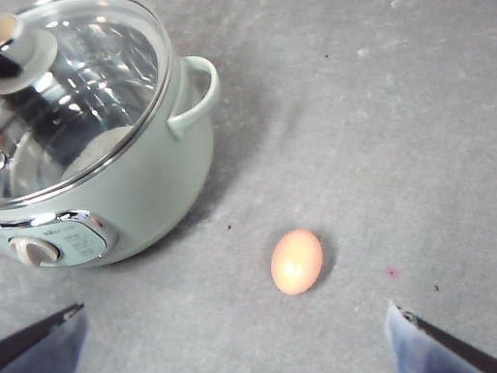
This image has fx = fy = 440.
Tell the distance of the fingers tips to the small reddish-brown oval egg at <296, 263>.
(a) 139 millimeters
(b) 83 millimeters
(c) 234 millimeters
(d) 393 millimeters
c
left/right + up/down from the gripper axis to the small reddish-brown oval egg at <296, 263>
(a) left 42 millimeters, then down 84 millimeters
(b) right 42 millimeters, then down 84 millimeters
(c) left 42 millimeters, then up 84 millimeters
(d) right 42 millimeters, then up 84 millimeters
b
